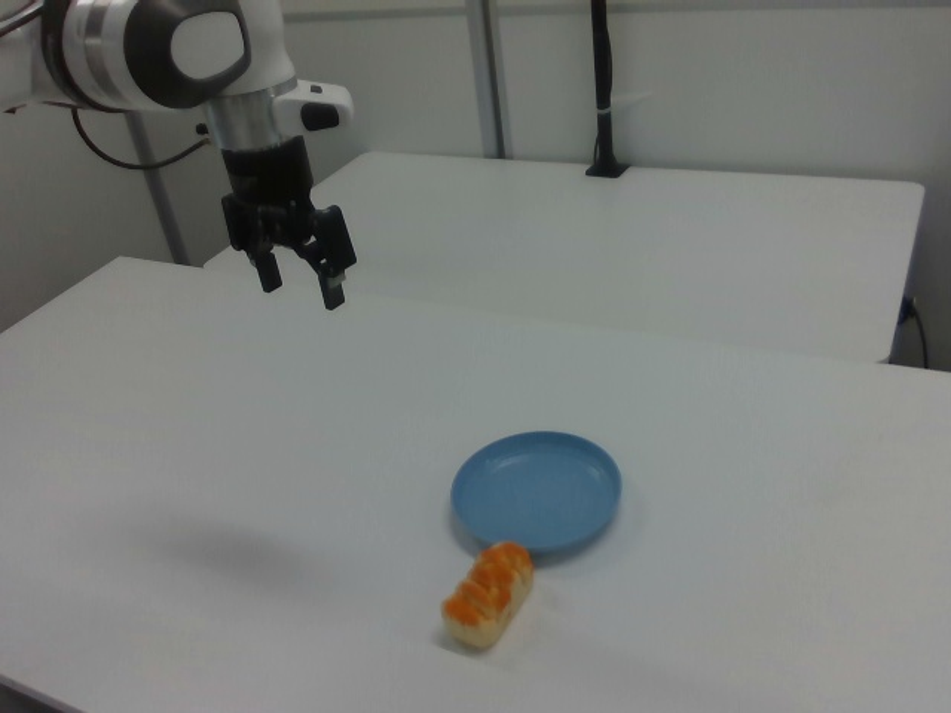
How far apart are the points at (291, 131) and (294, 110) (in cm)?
1.8
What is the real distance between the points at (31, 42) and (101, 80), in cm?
7.1
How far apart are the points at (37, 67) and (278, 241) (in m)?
0.253
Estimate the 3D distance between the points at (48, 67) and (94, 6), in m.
0.068
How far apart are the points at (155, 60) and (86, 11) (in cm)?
7.3
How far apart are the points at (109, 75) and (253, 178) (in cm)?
15.9
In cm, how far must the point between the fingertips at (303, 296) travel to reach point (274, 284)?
4.4
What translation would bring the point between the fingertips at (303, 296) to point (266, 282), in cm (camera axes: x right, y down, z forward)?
-4.1, -1.5, 1.4
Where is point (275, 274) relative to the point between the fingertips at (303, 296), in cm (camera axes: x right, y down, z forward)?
-3.3, -2.5, 2.1
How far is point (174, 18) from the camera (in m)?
0.668
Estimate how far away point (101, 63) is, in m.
0.680
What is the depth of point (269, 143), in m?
0.803
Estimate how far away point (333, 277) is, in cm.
86.3
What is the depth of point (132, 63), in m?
0.666
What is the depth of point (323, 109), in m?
0.792
